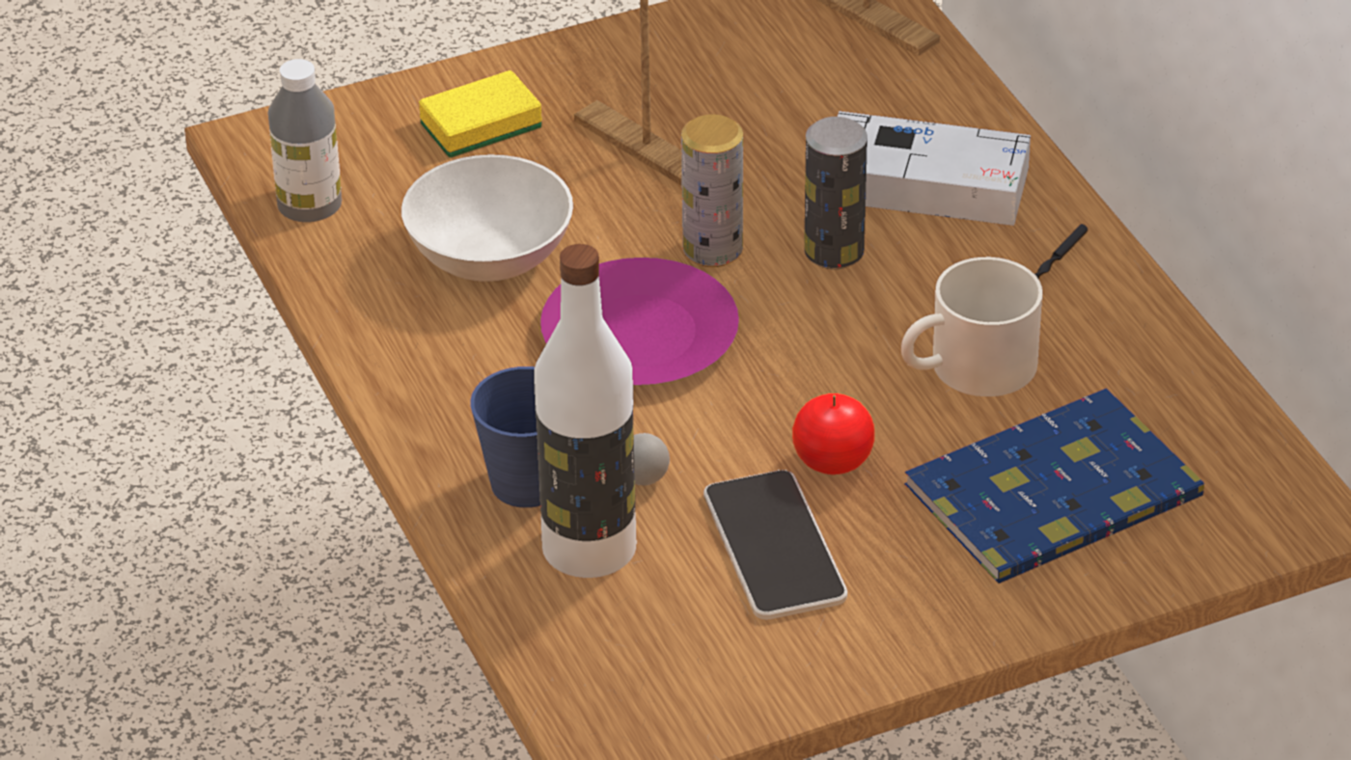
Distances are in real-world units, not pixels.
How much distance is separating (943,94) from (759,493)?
22.94 inches

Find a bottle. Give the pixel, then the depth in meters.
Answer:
(304, 147), 3.366 meters

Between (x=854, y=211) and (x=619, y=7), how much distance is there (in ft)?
4.91

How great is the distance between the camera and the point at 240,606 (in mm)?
3967

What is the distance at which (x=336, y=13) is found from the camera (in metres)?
4.76

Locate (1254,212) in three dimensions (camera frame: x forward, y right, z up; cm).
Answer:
(332.7, 50.2, 14.5)

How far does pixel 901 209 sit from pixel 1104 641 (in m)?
0.56

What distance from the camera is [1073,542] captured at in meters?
3.08

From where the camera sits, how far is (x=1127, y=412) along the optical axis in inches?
125.76

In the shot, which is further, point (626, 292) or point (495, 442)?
point (626, 292)

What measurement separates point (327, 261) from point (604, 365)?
50.9cm

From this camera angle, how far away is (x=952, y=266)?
10.626ft

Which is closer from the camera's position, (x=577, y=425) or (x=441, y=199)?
(x=577, y=425)

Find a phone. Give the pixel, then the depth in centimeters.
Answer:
[775, 544], 308.6 centimeters

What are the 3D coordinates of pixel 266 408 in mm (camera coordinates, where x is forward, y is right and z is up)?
(4202, -448, -31)

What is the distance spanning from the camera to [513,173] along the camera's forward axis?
3.40 meters

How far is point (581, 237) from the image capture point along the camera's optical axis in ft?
11.16

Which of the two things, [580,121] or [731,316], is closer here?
[731,316]

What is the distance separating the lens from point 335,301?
3337mm
